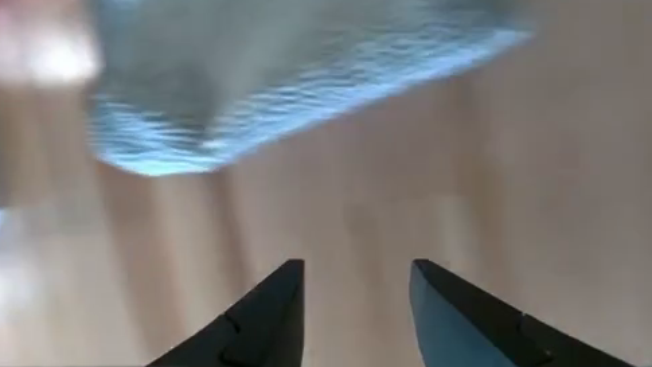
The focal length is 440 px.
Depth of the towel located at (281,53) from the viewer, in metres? 0.15 metres.
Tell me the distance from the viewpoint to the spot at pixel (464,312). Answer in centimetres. 7 centimetres.
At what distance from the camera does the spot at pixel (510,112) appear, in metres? 0.12 metres.
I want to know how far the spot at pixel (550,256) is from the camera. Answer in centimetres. 12 centimetres.
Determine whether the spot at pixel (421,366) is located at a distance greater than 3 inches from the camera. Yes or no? Yes.
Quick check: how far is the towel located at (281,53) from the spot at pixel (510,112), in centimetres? 8 centimetres.
